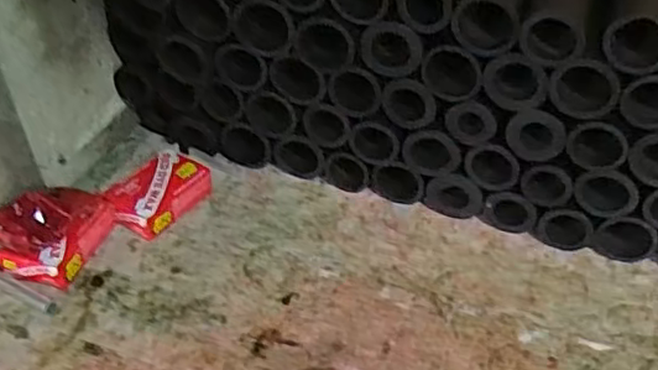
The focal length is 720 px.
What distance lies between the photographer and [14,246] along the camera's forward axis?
0.630 meters

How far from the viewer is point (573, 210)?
655mm

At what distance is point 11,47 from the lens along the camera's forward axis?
610 millimetres

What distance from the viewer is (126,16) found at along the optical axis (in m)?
0.688

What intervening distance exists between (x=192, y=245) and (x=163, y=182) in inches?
2.93

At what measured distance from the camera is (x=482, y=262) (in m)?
0.672

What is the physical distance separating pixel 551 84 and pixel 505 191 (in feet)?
0.414

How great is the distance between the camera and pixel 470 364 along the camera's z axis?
22.92 inches

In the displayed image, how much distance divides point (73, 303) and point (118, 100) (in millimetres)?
240

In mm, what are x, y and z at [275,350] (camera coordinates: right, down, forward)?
(-44, 135, 591)

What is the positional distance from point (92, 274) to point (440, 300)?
0.313 m

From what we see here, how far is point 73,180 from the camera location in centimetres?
73.9

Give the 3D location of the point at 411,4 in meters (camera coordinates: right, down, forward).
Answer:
(0.067, -0.147, 0.588)

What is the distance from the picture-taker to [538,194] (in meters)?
0.661

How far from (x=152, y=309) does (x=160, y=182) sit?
0.468ft

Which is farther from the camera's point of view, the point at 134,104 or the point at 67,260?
the point at 134,104

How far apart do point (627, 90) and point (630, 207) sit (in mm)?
115

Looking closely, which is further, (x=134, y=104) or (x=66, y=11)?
(x=134, y=104)

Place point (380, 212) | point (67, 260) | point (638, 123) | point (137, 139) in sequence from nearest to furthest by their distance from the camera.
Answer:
point (638, 123)
point (67, 260)
point (380, 212)
point (137, 139)

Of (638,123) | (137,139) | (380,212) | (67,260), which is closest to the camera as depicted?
(638,123)

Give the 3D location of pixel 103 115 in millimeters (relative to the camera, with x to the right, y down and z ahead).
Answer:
(-235, -72, 761)

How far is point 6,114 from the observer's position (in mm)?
624
